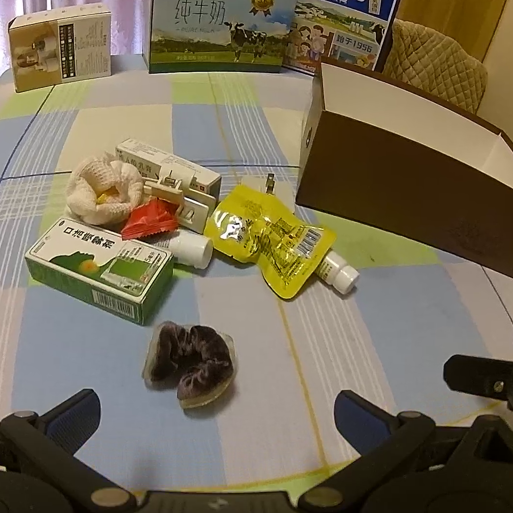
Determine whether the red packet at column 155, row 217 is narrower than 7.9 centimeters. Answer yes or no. yes
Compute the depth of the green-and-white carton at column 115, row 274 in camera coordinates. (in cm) about 26.9 centimeters
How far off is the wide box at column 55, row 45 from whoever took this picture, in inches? about 18.2 inches
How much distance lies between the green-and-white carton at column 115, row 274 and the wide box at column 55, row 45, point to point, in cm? about 50.7 centimeters
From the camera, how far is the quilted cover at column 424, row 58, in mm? about 655 millimeters
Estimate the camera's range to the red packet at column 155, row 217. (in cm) about 29.5 centimeters
